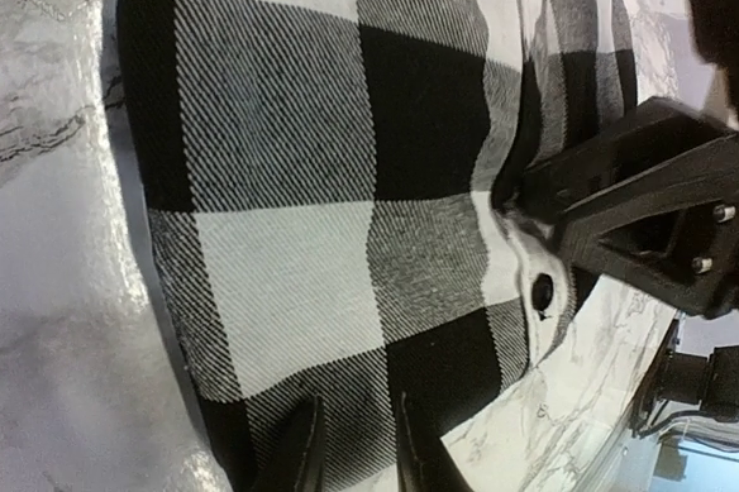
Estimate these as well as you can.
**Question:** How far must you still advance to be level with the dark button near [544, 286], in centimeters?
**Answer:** 4.7

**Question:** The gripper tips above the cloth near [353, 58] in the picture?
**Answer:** No.

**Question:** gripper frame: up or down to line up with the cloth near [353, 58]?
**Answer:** up

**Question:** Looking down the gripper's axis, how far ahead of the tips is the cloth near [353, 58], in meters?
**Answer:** 0.027

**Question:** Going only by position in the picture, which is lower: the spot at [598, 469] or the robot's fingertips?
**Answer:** The spot at [598, 469].

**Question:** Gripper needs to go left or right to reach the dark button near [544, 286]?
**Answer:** right

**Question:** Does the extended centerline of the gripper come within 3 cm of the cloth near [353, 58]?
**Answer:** No.

